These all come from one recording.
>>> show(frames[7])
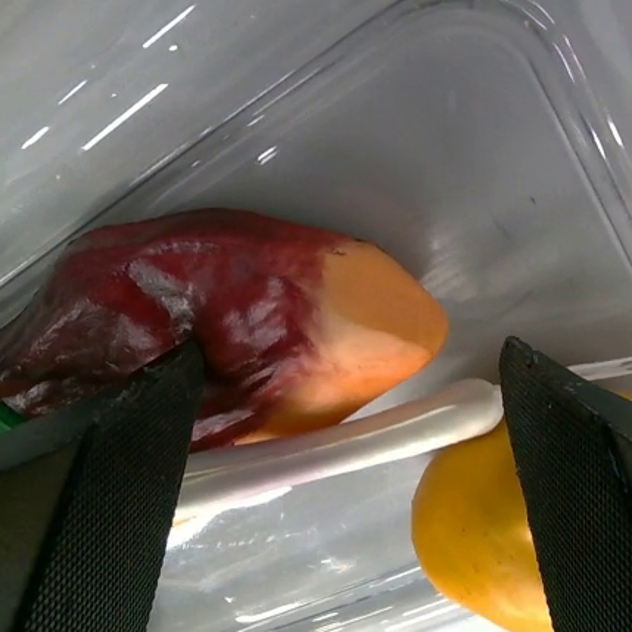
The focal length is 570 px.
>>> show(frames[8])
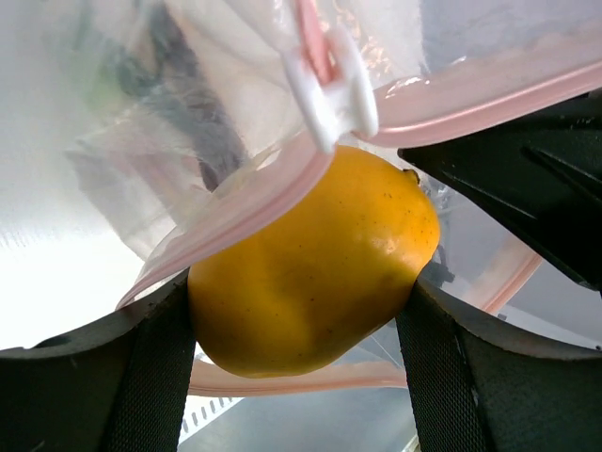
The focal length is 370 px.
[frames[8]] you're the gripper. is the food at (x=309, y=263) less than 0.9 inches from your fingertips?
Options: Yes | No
No
